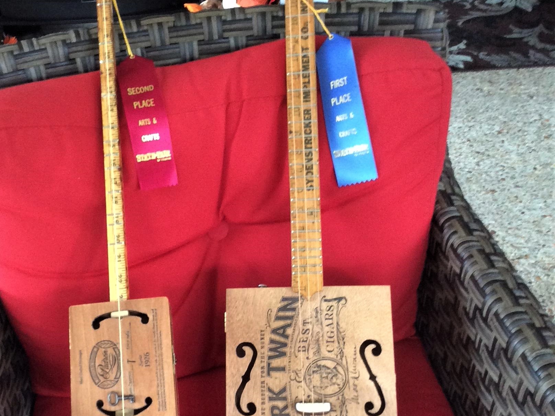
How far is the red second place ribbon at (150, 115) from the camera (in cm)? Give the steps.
Edges: (133, 56), (160, 187)
True span ≈ 18.4 cm
Span in pixels = √((160 - 133)² + (187 - 56)²) = 134 px
Focal length ≈ 670 px
Distance = focal length × true span / span in pixels = 670 × 18.4 / 134 = 92.0 cm
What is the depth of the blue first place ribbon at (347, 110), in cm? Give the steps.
Edges: (328, 37), (358, 183)
True span ≈ 21.3 cm
Span in pixels = √((358 - 328)² + (183 - 37)²) = 149 px
Distance = focal length × true span / span in pixels = 670 × 21.3 / 149 = 95.8 cm
